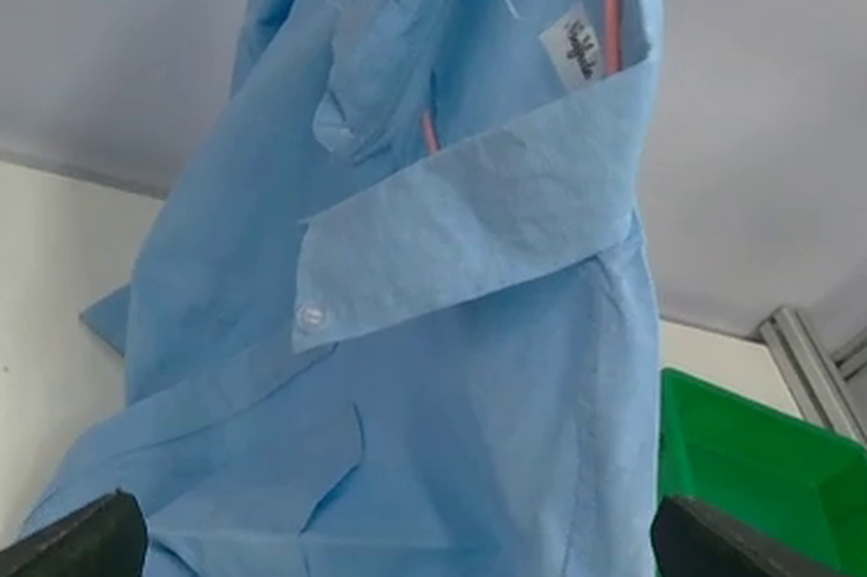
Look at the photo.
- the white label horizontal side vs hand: right
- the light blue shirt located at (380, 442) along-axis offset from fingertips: 14.8 centimeters
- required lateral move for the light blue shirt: left
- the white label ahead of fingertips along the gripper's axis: 18.9 centimeters
